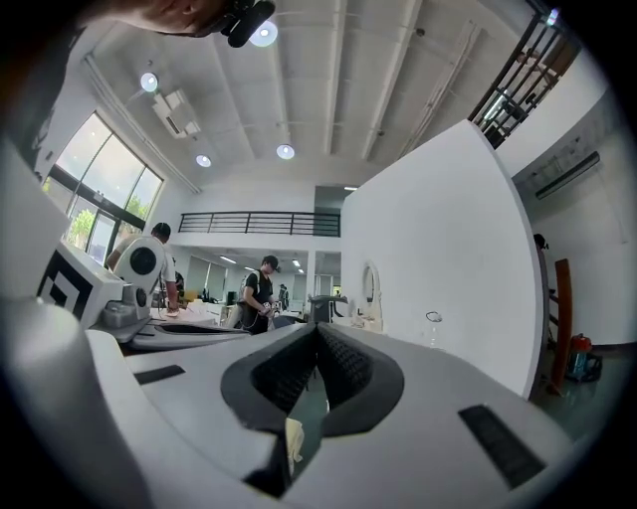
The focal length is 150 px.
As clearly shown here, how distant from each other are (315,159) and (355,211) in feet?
10.45

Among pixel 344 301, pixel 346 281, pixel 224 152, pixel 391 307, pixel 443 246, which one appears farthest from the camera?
pixel 224 152

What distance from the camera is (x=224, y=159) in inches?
165.04

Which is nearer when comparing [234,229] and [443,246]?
[443,246]

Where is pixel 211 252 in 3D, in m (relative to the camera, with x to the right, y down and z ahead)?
(-3.754, 0.025, 4.600)

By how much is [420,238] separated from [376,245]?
2.591ft

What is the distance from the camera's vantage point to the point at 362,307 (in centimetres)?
190.2

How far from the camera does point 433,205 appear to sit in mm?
799

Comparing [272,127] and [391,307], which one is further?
[272,127]

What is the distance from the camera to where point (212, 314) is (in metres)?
1.87

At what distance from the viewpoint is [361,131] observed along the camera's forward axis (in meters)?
3.69

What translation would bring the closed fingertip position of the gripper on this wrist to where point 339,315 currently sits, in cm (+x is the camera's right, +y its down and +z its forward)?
(33.3, 95.3, 211.6)

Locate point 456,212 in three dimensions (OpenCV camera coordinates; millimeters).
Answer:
(731, -208, 621)

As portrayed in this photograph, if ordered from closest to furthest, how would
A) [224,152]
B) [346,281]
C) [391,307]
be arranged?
[391,307], [346,281], [224,152]

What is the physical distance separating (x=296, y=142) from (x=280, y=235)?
9.731 ft

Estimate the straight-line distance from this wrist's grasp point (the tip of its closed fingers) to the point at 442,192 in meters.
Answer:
1.04

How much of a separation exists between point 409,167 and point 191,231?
5.71 m

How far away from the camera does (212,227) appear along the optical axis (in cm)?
403.2

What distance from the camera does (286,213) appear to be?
4.25 metres

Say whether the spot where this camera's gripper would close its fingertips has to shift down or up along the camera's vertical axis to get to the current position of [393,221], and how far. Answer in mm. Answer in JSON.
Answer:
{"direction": "up", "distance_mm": 342}

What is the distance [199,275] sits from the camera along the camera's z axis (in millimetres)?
4853

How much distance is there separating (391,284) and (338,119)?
451.0cm

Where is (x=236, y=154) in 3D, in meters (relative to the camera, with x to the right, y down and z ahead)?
(-2.741, -3.218, 4.112)

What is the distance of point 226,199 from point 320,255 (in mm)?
3549

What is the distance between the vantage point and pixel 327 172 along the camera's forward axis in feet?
15.23

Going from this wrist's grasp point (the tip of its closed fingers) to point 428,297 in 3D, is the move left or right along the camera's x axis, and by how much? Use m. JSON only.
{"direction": "right", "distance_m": 0.699}
